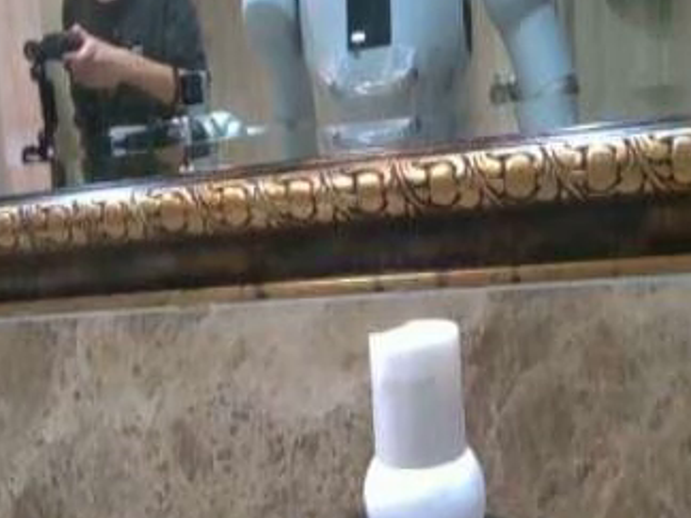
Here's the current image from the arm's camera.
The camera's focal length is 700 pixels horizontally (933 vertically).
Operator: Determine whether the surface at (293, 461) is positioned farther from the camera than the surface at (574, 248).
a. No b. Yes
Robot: b
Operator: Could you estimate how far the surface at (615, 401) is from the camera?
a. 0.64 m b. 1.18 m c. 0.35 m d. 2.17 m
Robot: c
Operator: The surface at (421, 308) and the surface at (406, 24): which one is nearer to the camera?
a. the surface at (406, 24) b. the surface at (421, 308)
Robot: b
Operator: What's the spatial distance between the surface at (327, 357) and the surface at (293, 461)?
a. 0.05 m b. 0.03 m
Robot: a
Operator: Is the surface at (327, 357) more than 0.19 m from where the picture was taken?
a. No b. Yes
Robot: b
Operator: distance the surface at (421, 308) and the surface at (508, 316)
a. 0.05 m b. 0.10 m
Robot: a
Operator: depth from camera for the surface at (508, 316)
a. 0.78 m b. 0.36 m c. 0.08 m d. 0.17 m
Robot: b
